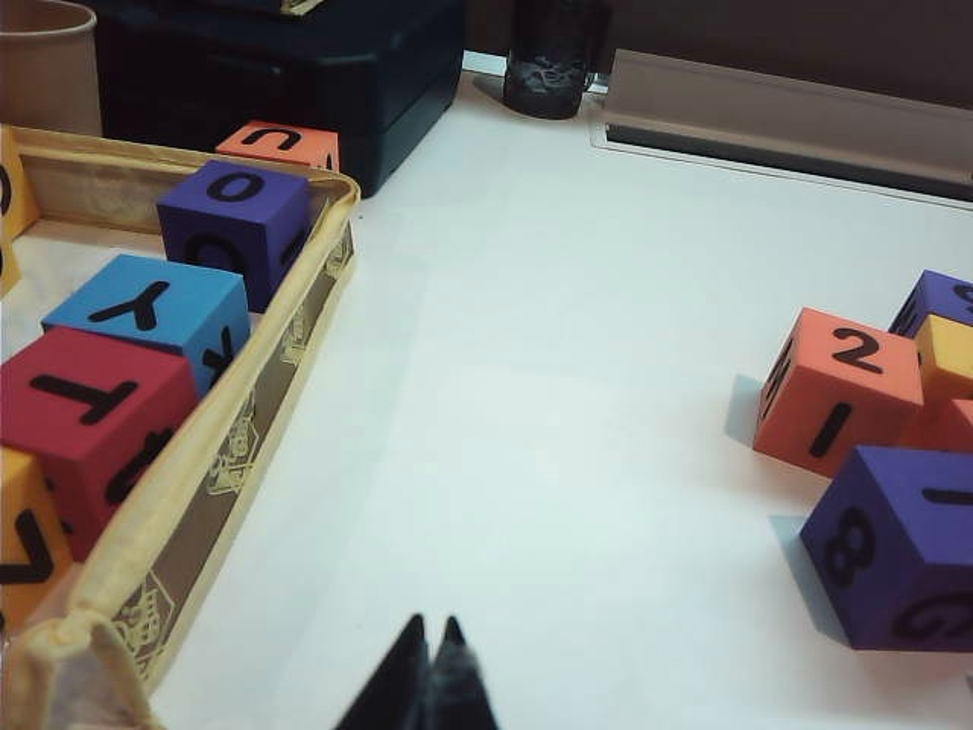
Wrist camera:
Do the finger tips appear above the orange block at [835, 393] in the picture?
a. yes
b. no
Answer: b
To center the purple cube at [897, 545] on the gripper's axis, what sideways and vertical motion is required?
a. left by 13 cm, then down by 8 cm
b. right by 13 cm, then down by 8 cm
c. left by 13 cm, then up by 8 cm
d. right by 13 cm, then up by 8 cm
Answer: b
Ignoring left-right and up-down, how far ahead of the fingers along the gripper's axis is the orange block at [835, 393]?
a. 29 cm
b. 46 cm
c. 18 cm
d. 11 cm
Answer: c
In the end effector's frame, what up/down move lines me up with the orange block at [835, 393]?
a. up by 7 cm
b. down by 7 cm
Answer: b
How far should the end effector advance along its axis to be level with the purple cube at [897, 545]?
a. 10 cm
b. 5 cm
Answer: a
